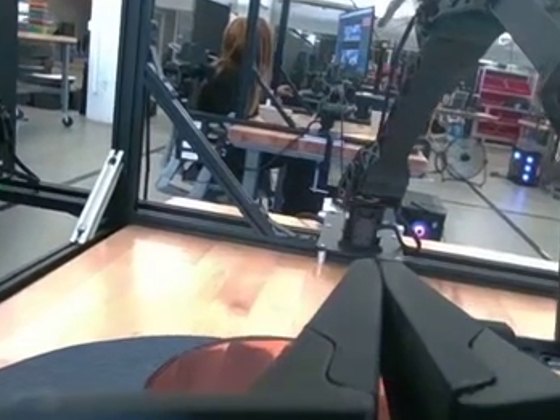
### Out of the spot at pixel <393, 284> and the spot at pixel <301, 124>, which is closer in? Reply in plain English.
Of the spot at pixel <393, 284> and the spot at pixel <301, 124>, the one in front from the camera's view is the spot at pixel <393, 284>.

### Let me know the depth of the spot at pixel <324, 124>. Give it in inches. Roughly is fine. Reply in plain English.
The estimated depth of the spot at pixel <324, 124> from the camera is 79in.

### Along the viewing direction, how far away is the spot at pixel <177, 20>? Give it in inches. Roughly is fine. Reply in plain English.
The spot at pixel <177, 20> is at a depth of 137in.

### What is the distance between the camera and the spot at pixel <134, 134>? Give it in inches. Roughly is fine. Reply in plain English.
The spot at pixel <134, 134> lies at roughly 31in from the camera.

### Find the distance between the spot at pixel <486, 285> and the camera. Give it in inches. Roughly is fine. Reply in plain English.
The picture puts the spot at pixel <486, 285> at a depth of 31in.

